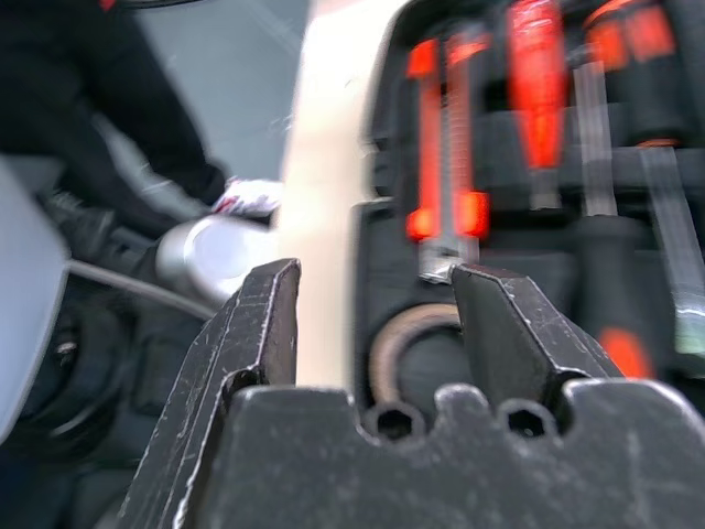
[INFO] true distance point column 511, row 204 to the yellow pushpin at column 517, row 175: yellow pushpin not visible
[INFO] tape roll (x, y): column 402, row 343
